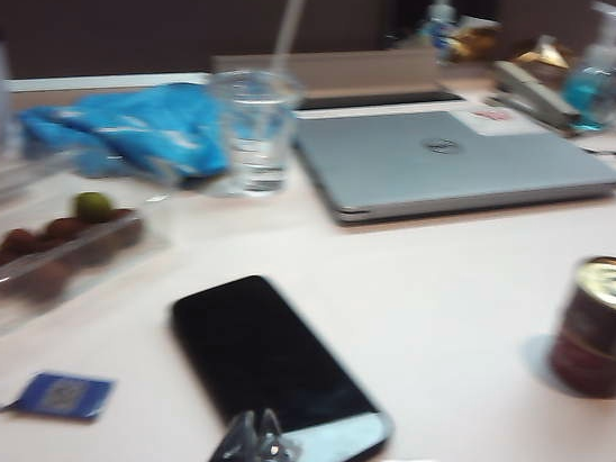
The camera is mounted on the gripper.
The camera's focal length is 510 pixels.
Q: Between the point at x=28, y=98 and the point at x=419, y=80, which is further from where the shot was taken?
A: the point at x=419, y=80
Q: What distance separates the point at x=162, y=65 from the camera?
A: It's roughly 78.4 cm from the lens.
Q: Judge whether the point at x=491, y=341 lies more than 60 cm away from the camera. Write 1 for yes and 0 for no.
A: 0
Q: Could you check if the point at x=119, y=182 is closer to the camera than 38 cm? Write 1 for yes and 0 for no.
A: 0
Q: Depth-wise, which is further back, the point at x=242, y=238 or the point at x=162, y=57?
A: The point at x=162, y=57 sits farther back.
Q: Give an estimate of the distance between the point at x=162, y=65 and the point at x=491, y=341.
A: Approximately 64.1 cm.
